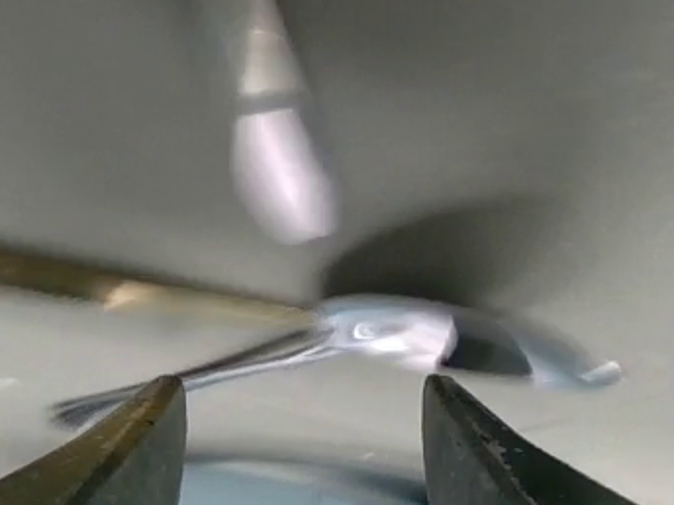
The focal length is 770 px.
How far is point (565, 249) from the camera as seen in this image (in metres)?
0.105

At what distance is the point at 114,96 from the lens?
8.2 centimetres

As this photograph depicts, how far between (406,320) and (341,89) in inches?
2.26

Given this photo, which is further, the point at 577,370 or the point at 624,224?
the point at 577,370

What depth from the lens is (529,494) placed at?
8.7 cm

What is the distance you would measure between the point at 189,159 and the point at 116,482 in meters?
0.040

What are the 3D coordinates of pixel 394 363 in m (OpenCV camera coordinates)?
(0.011, 0.022, 0.150)

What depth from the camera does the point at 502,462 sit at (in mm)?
98

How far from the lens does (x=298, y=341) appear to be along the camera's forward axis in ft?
0.467

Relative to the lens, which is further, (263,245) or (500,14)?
(263,245)

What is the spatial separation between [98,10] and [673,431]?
16.3cm

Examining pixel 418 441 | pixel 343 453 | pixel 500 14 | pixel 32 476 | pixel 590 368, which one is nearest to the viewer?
pixel 500 14

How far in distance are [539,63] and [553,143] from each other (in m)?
0.013

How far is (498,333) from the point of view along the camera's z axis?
13.2 centimetres

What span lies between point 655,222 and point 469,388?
7.5cm

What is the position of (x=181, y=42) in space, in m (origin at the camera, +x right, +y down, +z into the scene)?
(-0.015, -0.020, 0.073)

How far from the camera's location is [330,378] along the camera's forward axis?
6.44 inches

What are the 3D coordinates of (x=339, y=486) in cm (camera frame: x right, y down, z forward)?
(0.1, 7.9, 25.6)

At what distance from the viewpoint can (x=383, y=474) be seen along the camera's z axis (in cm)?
24.9

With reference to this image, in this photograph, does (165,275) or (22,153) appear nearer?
(22,153)

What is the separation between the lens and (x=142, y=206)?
103 mm

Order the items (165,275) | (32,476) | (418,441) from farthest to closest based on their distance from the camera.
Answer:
(418,441), (165,275), (32,476)

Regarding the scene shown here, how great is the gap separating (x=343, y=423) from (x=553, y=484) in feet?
0.360
